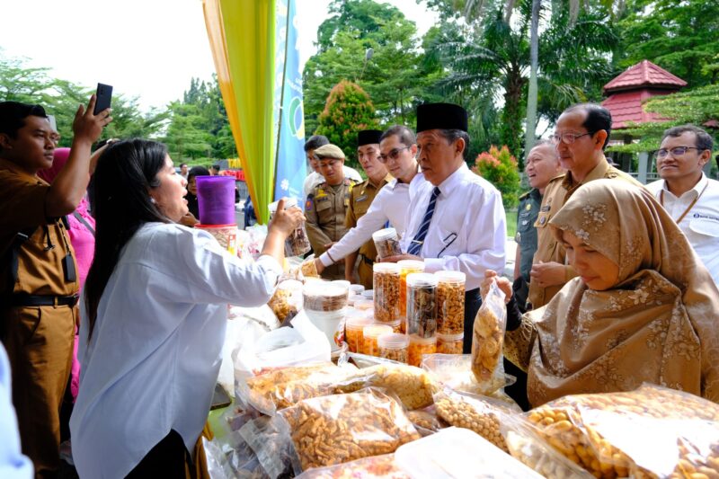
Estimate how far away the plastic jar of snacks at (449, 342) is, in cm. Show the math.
Endpoints: (436, 343), (463, 343)
True size ≈ 10.1 cm
Size in the image = 463 − 436 = 27 px
Focal length ≈ 460 px
Distance from the camera = focal length × true size / size in the image = 460 × 10.1 / 27 = 172.1 cm
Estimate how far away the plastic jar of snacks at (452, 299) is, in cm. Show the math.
Endpoints: (450, 270), (450, 335)
True size ≈ 23.7 cm
Size in the image = 335 − 270 = 65 px
Distance from the camera = focal length × true size / size in the image = 460 × 23.7 / 65 = 167.7 cm
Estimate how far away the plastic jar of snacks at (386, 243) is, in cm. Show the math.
Endpoints: (383, 228), (390, 257)
True size ≈ 14.3 cm
Size in the image = √((390 − 383)² + (257 − 228)²) = 30 px
Distance from the camera = focal length × true size / size in the image = 460 × 14.3 / 30 = 219.3 cm
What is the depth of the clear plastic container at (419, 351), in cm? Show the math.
Endpoints: (416, 335), (416, 366)
True size ≈ 11.4 cm
Size in the image = 366 − 335 = 31 px
Distance from the camera = focal length × true size / size in the image = 460 × 11.4 / 31 = 169.2 cm
